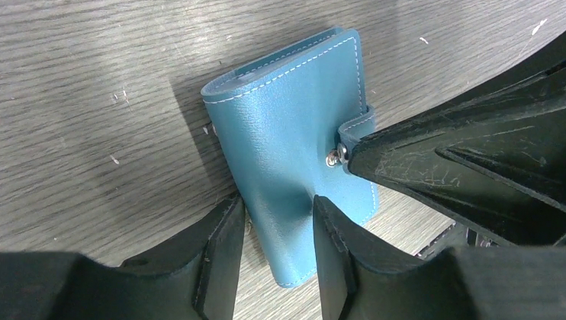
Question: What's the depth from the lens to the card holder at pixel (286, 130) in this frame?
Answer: I'd say 0.129 metres.

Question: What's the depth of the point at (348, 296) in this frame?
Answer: I'd say 0.068 metres.

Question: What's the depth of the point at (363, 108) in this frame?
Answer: I'd say 0.154 metres.

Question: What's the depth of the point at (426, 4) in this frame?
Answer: I'd say 0.187 metres.

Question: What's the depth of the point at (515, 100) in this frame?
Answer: I'd say 0.107 metres.

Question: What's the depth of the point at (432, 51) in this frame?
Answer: I'd say 0.205 metres.

